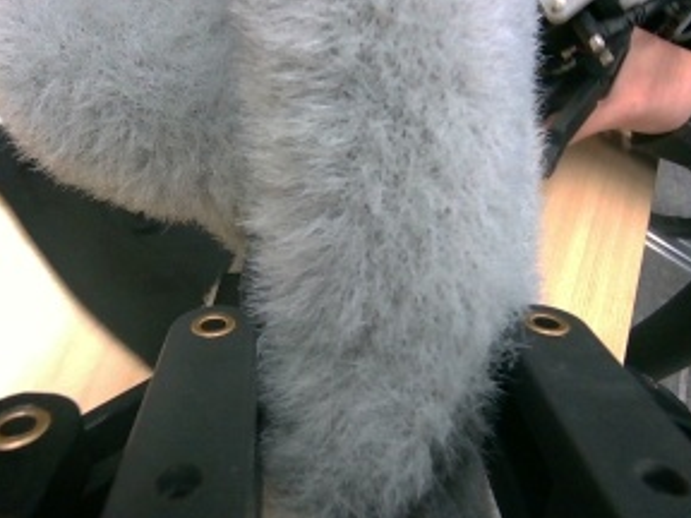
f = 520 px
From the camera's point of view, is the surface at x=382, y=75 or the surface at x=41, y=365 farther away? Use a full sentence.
Of the pair the surface at x=41, y=365 and the surface at x=382, y=75, the one farther out is the surface at x=41, y=365.
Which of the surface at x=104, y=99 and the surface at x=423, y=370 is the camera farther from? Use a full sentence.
As for the surface at x=104, y=99 and the surface at x=423, y=370, the farther away is the surface at x=104, y=99.
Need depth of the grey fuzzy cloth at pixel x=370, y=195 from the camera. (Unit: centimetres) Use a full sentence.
In camera coordinates, the grey fuzzy cloth at pixel x=370, y=195 has a depth of 7.3 centimetres.
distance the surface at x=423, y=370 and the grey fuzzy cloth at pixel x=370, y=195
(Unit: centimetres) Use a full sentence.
The surface at x=423, y=370 and the grey fuzzy cloth at pixel x=370, y=195 are 2.5 centimetres apart.
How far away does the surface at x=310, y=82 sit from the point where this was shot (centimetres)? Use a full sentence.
In camera coordinates, the surface at x=310, y=82 has a depth of 7.3 centimetres.
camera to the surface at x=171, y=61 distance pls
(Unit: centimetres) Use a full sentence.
The distance from the camera to the surface at x=171, y=61 is 9.4 centimetres.
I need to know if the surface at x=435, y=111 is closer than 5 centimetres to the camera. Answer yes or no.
No
